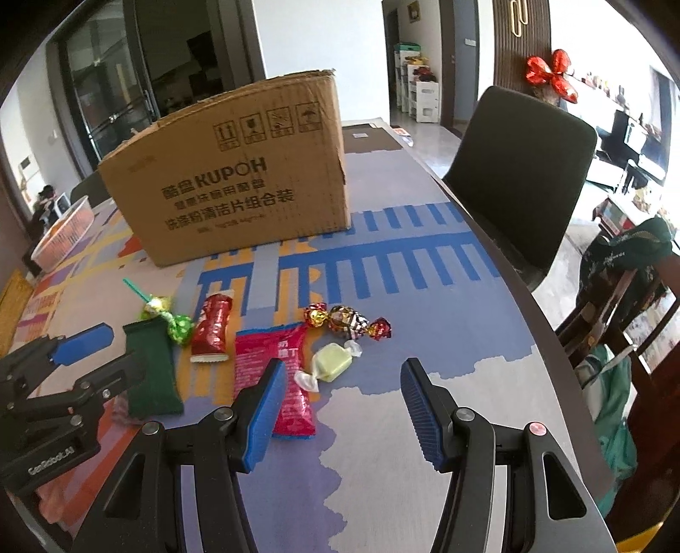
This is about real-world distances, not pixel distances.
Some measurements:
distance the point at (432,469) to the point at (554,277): 1490 millimetres.
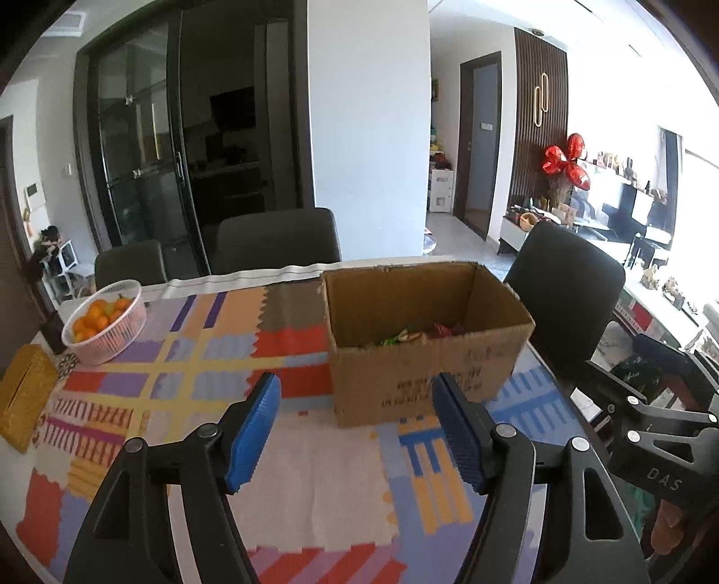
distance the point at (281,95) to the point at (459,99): 2684 millimetres.
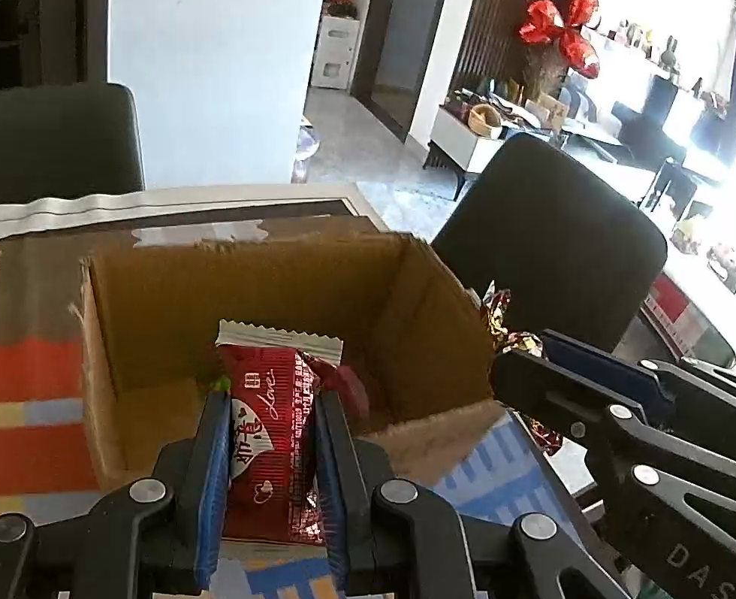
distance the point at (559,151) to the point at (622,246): 203 millimetres.
